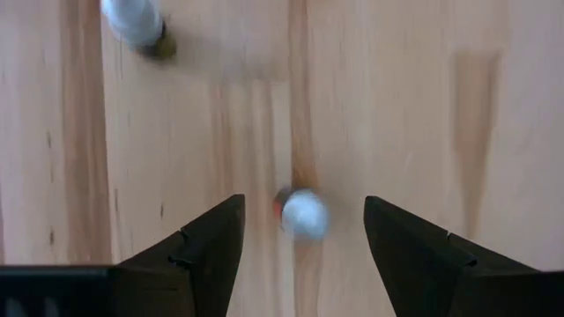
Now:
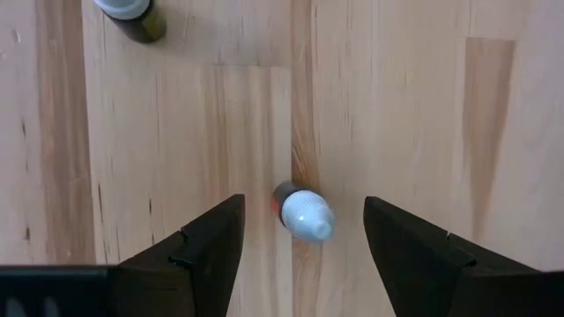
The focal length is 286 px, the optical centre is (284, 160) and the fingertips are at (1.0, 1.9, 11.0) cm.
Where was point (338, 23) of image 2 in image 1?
[333, 38]
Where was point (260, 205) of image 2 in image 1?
[263, 209]
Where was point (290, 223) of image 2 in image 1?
[290, 225]
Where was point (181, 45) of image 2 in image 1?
[190, 64]
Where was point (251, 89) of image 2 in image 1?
[253, 101]
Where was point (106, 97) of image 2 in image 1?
[122, 112]
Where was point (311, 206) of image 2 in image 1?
[310, 209]
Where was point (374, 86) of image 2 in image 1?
[367, 97]
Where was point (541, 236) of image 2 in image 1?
[534, 236]
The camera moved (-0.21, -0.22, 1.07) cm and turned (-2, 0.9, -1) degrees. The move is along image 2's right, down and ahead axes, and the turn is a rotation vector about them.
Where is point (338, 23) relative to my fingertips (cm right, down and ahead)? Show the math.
In image 1: (333, 38)
Lens distortion: small
Without the rotation = (333, 38) rotated by (2, -0.9, 1) degrees = (331, 27)
Disparity in x = 331 - 338 = -7 px, too small to triangulate
Depth by eye: about 13.6 cm
Right of the camera = (x - centre x) * depth / focal length = (338 - 284) * 13.6 / 286 = 2.6 cm
Down from the camera = (y - centre y) * depth / focal length = (23 - 160) * 13.6 / 286 = -6.5 cm
From the fingertips = (right, down, depth) - fingertips = (2.6, -6.5, 13.6) - (1.0, 1.9, 11.0) = (1.6, -8.4, 2.6) cm
Between the fingers? no
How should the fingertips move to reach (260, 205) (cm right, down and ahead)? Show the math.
In image 1: (263, 209)
Lens distortion: small
Without the rotation = (263, 209) rotated by (2, -0.9, 1) degrees = (258, 198)
Disparity in y = 198 - 205 = -7 px, too small to triangulate
Depth by eye: about 13.7 cm
Right of the camera = (x - centre x) * depth / focal length = (260 - 284) * 13.7 / 286 = -1.1 cm
Down from the camera = (y - centre y) * depth / focal length = (205 - 160) * 13.7 / 286 = 2.2 cm
From the fingertips = (right, down, depth) - fingertips = (-1.1, 2.2, 13.7) - (1.0, 1.9, 11.0) = (-2.1, 0.3, 2.7) cm
Between the fingers? no
